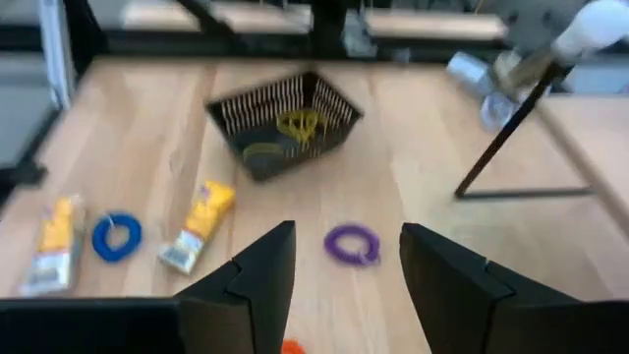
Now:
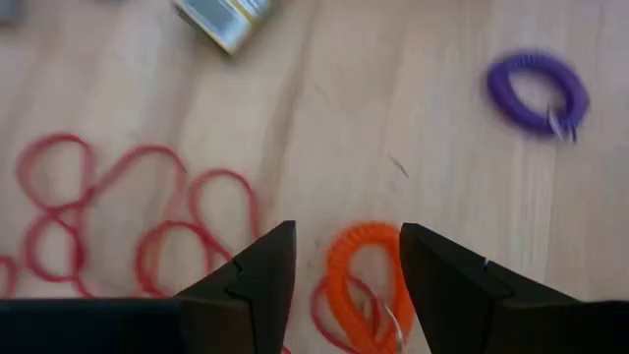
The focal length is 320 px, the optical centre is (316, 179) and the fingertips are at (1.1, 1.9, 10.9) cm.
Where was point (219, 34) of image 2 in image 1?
[182, 265]
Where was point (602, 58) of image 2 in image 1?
[382, 218]
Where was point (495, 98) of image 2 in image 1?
[333, 252]
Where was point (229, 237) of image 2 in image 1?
out of view
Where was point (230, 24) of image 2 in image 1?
[187, 259]
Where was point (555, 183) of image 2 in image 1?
[376, 289]
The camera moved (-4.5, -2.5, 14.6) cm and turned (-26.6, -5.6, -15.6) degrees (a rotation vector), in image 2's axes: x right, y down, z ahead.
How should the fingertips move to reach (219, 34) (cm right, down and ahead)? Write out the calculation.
In image 1: (182, 265)
Lens distortion: small
Corrected for the turn = (182, 265) rotated by (26.6, 5.6, 15.6) degrees = (219, 81)
Shift in y = 81 - 34 = 47 px
Pixels from centre = 81 - 179 = -98 px
Depth = (focal length · move down - pixels from centre · move ahead) / shift = (320 · (-2.5) - (-98) · 14.6) / 47 = (-800 - (-1430.8)) / 47 = 630.8 / 47 = 13.4 cm
Right of the camera = (x - centre x) · depth / focal length = (219 - 316) · 13.4 / 320 = -4.1 cm
Down from the camera = (y - centre y) · depth / focal length = (34 - 179) · 13.4 / 320 = -6.1 cm
Offset = (right, down, depth) - fingertips = (-4.1, -6.1, 13.4) - (1.1, 1.9, 10.9) = (-5.2, -8.0, 2.5) cm
Is that point where the fingertips would close? no
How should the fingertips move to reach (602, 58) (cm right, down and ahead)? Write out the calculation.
In image 1: (382, 218)
Lens distortion: small
Corrected for the turn = (382, 218) rotated by (26.6, 5.6, 15.6) degrees = (426, 88)
Shift in x = 426 - 602 = -176 px
Pixels from centre = 426 - 316 = 110 px
Depth = (focal length · move right - pixels from centre · move ahead) / shift = (320 · (-4.5) - 110 · 14.6) / (-176) = (-1440 - 1606) / (-176) = -3046 / (-176) = 17.3 cm
Right of the camera ≈ 15.7 cm
Down from the camera ≈ -6.6 cm
Offset = (right, down, depth) - fingertips = (15.7, -6.6, 17.3) - (1.1, 1.9, 10.9) = (14.6, -8.5, 6.4) cm
Is that point where the fingertips would close? no
